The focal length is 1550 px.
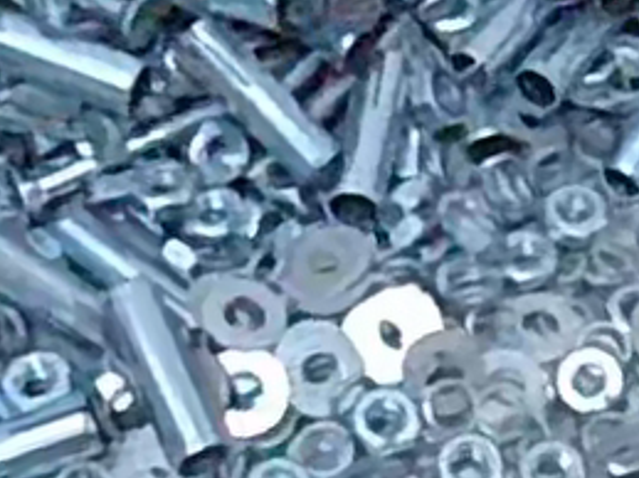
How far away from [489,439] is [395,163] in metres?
0.065

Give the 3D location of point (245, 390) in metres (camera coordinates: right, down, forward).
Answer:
(-0.014, 0.029, 0.303)

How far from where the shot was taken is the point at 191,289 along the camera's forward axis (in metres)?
0.307

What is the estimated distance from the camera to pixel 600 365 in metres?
0.304

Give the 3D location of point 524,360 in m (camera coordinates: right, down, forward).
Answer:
(0.041, 0.024, 0.308)

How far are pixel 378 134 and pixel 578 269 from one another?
51 millimetres

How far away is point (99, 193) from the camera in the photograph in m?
0.330

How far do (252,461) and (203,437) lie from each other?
0.012 meters

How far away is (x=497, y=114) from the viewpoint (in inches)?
13.40

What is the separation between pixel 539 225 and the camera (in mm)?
324

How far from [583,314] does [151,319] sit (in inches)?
3.43

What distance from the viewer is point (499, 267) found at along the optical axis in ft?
1.054

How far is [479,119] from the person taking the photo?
34.1cm

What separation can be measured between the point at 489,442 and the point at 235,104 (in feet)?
0.284

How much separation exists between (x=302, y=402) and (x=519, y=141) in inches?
3.12

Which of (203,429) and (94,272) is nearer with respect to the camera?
(203,429)

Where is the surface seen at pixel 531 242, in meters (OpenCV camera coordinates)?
(0.044, 0.001, 0.323)

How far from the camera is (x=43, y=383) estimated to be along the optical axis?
1.005 ft

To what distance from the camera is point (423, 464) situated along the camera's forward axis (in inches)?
11.68
